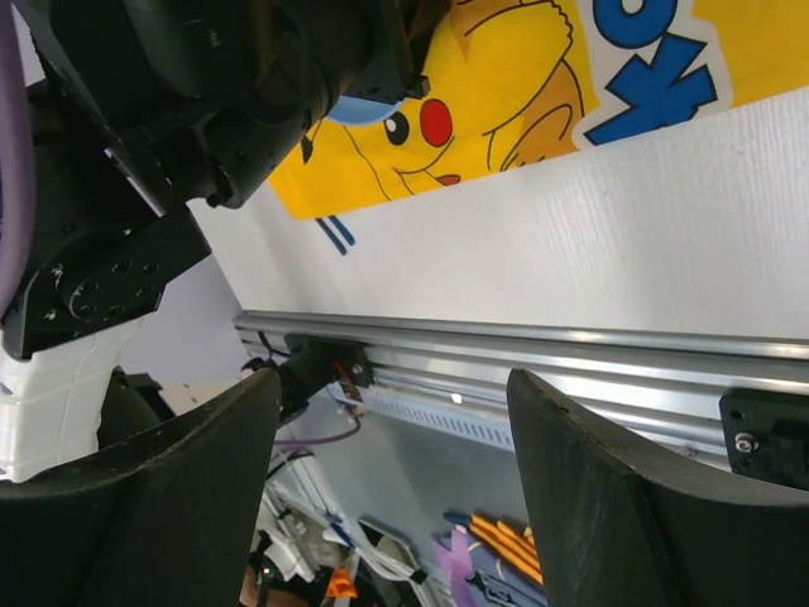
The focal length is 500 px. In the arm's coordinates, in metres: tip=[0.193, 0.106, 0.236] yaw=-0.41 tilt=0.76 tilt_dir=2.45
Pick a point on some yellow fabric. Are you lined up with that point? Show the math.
Yellow fabric: pixel (521, 72)
Going straight down, the gripper lands at: (663, 161)
Gap right in the image ~ -0.098 m
Gap up in the image ~ 0.032 m
Image right, in the arm's axes = (cos(yaw), sin(yaw)) = (cos(-0.41), sin(-0.41)) = (0.917, -0.399)
Image up, in the arm's axes = (-sin(yaw), cos(yaw)) = (0.399, 0.917)
Move = gap right * image right + gap up * image up = -0.098 * (0.917, -0.399) + 0.032 * (0.399, 0.917) = (-0.077, 0.068) m
Goal = tip + move = (0.193, 0.106) + (-0.077, 0.068) = (0.116, 0.174) m
Distance to move = sqrt((-0.077)**2 + 0.068**2) = 0.103 m
Lined up (within 0.02 m)? 0.103 >= 0.02, so no
